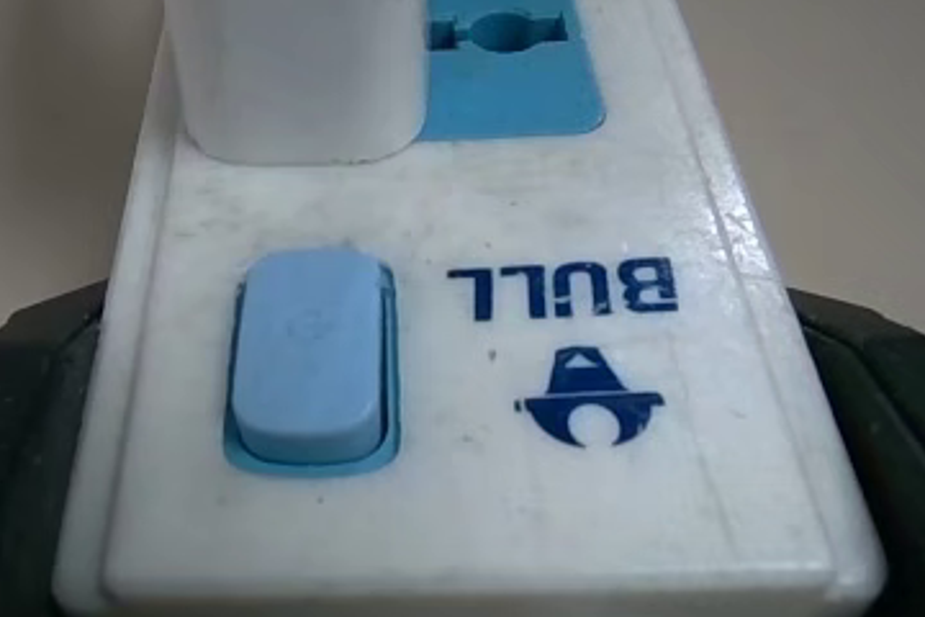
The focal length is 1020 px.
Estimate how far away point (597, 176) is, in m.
0.090
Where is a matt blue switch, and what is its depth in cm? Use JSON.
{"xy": [312, 363], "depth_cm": 7.4}
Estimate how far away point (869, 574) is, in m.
0.066
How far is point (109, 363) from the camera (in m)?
0.079
